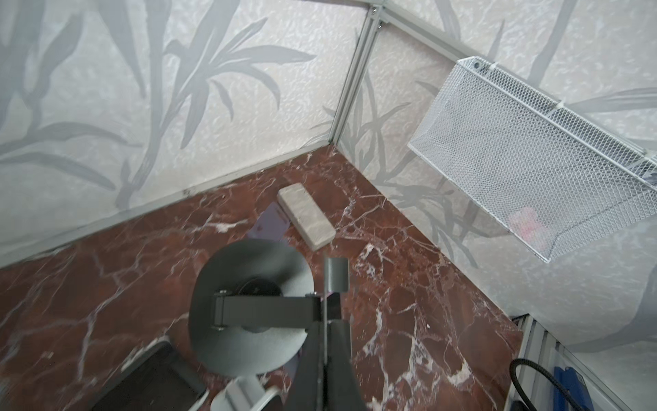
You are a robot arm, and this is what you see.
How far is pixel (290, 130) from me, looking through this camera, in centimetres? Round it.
Estimated at 67 centimetres.
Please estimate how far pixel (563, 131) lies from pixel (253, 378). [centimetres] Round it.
Estimated: 62 centimetres.
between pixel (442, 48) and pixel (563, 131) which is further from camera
Pixel (442, 48) is the farther one.
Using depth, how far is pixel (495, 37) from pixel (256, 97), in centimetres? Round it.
50 centimetres
